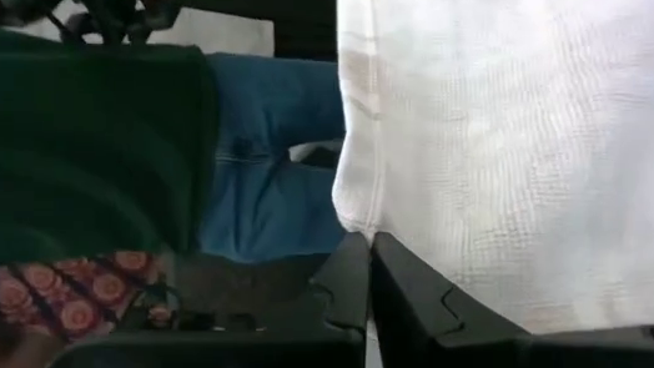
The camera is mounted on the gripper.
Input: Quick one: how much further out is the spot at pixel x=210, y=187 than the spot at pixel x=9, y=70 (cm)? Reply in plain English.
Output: Just about 17.6 centimetres.
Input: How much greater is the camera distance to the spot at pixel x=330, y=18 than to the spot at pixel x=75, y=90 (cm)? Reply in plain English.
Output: The spot at pixel x=330, y=18 is 190.4 centimetres farther back.
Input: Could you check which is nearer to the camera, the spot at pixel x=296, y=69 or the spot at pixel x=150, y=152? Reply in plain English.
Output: The spot at pixel x=150, y=152 is the nearer one.
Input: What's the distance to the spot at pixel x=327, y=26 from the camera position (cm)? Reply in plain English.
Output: About 249.6 centimetres from the camera.
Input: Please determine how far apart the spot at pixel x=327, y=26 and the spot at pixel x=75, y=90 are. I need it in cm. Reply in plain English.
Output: My estimate is 211.1 centimetres.
